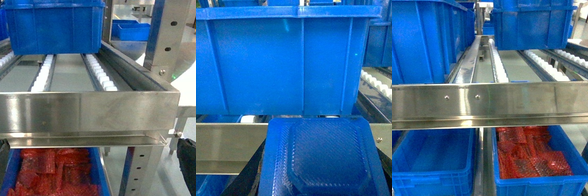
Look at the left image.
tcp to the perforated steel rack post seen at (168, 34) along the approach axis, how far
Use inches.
Estimated 13.0 in.
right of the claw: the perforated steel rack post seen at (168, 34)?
yes
